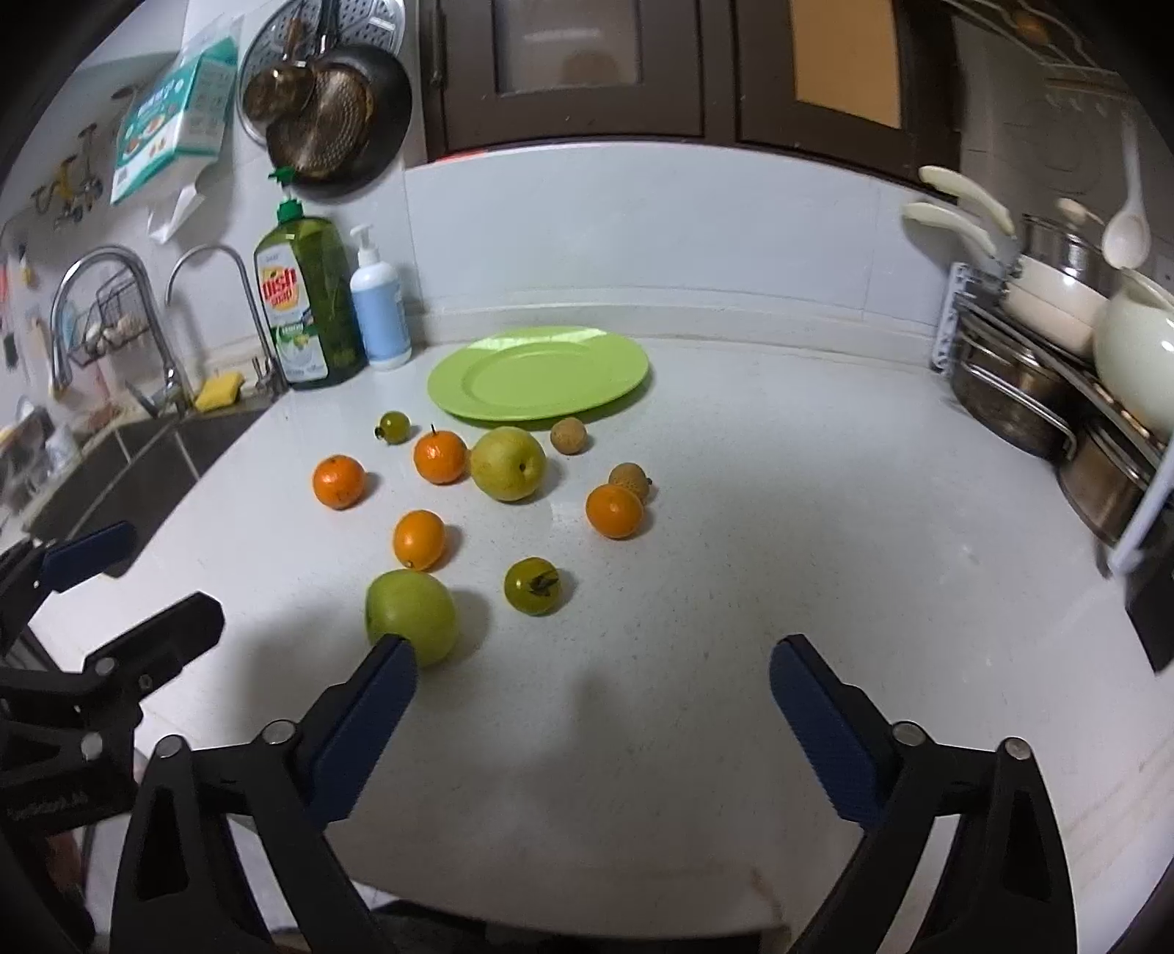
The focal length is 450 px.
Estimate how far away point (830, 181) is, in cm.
38.5
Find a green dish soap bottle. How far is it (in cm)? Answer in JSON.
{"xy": [309, 301], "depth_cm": 41.7}
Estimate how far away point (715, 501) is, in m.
0.30
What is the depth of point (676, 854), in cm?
14.0
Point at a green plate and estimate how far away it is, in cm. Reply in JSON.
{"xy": [540, 374], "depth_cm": 45.7}
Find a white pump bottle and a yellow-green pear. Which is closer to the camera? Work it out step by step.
White pump bottle: pixel (378, 308), depth ≈ 45.8 cm
Yellow-green pear: pixel (508, 462), depth ≈ 28.2 cm
Compare the depths: 28.2 < 45.8
Closer to the camera: yellow-green pear
